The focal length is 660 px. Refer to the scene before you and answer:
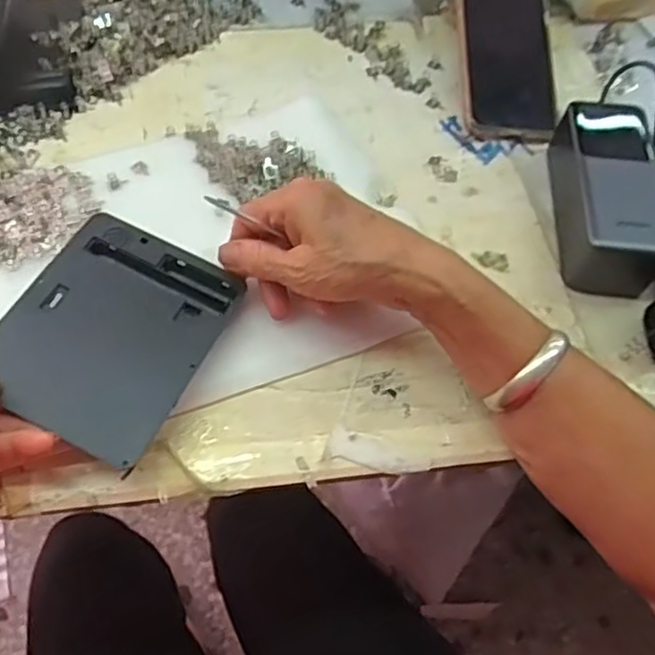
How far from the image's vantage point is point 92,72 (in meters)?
0.490

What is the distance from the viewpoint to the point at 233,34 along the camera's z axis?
0.536 metres

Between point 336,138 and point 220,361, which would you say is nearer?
point 220,361

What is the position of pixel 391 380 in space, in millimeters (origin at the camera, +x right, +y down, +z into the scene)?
(38, 32, 404)

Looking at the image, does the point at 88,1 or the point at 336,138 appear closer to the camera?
the point at 336,138

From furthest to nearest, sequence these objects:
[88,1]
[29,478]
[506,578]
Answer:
1. [506,578]
2. [88,1]
3. [29,478]

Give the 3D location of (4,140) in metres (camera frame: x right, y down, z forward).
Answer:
(-0.238, -0.137, 0.465)

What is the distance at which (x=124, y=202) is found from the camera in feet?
1.439

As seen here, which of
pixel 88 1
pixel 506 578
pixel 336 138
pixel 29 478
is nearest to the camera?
pixel 29 478

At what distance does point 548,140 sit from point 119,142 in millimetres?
321

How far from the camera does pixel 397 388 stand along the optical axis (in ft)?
1.318

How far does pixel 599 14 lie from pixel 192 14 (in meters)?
0.350

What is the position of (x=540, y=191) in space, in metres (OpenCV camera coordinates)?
(0.154, -0.099, 0.484)

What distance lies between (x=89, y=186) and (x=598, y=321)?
0.350 metres

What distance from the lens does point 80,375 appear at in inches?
14.06

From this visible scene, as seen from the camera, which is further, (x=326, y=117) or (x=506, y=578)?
(x=506, y=578)

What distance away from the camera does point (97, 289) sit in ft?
1.263

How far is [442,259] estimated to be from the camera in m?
0.346

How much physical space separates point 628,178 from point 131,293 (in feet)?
1.051

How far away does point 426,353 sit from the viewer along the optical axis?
415mm

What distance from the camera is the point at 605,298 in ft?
1.470

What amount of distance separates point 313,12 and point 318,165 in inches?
7.05

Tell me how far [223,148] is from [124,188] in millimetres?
76
